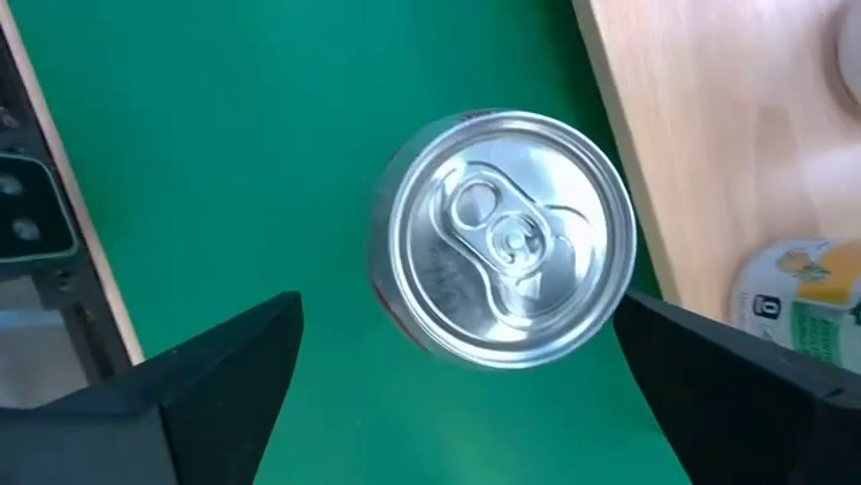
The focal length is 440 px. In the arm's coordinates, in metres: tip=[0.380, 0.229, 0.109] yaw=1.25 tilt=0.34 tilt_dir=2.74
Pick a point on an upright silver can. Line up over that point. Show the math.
Upright silver can: pixel (502, 239)
Where the gripper would land: (468, 312)
Offset right in the image ≈ 0.009 m
Offset up in the image ≈ 0.019 m
Image right, in the arm's axes = (cos(yaw), sin(yaw)) = (cos(1.25), sin(1.25)) = (0.315, 0.949)
Image up, in the arm's axes = (-sin(yaw), cos(yaw)) = (-0.949, 0.315)
Move = offset right · image right + offset up · image up = 0.009 · (0.315, 0.949) + 0.019 · (-0.949, 0.315) = (-0.015, 0.015) m
Target = tip + move = (0.380, 0.229) + (-0.015, 0.015) = (0.365, 0.244) m
Distance to move = √((-0.015)² + 0.015²) = 0.021 m
Lined up to begin with (within 0.02 m)? 0.021 ≥ 0.02, so no
